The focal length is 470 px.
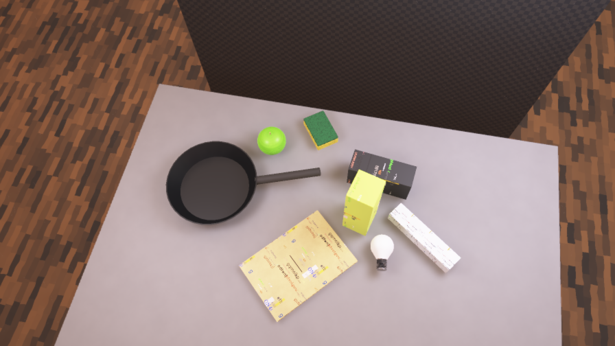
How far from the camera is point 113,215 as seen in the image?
1.25 m

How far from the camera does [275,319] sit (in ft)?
3.65

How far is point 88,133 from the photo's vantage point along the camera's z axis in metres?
2.39

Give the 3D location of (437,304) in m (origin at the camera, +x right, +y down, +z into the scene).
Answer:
(0.312, 0.316, 1.125)

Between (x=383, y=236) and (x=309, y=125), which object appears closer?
(x=383, y=236)

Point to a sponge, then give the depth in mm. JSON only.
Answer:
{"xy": [320, 130], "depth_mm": 1302}

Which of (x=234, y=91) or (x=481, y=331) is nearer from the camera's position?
(x=481, y=331)

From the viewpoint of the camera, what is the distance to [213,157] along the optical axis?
1.30 meters

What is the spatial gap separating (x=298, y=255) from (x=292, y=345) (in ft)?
0.70

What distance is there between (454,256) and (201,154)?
714 mm

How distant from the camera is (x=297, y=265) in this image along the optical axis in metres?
1.17

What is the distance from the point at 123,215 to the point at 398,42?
0.94 metres

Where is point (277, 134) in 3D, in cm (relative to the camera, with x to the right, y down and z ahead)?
(-8.0, -10.4, 125.6)

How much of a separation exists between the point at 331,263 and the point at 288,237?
126mm

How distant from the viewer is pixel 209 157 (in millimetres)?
1304

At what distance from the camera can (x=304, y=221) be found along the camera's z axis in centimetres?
121.2

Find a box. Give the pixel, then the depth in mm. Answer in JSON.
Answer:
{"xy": [423, 237], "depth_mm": 1159}

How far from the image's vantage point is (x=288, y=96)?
6.021 ft

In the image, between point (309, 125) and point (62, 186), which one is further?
point (62, 186)
